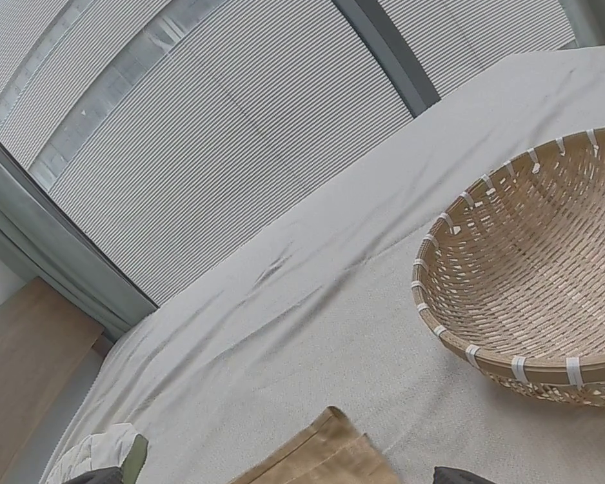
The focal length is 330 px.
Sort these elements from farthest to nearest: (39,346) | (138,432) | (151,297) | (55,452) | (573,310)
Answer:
(151,297) → (39,346) → (55,452) → (138,432) → (573,310)

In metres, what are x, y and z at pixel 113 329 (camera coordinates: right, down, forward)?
(-0.831, 0.361, 1.301)

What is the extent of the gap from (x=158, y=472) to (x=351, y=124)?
3.956 feet

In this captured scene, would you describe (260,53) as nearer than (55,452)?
No

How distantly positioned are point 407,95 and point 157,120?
0.915 m

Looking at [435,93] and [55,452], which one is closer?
[55,452]

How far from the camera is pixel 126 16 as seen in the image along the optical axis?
1063mm

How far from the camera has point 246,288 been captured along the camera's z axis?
0.778m

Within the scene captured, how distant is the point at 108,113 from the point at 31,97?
39.2 cm

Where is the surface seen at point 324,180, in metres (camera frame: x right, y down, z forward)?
(0.082, -0.232, 1.275)

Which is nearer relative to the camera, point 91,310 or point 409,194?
point 409,194

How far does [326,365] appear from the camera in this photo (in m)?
0.379

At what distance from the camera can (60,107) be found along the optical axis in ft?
3.753

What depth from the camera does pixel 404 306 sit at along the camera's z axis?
377 millimetres

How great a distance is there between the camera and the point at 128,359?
37.93 inches

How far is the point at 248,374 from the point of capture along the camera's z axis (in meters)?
0.465

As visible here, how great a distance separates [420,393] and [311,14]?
4.197ft

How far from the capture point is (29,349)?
958mm

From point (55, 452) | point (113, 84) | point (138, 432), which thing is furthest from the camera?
point (113, 84)

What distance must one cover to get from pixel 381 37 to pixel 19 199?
143.9 centimetres

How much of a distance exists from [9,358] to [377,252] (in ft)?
4.071

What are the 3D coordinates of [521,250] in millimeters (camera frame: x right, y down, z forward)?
(221, 2, 309)

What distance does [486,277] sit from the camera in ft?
1.017
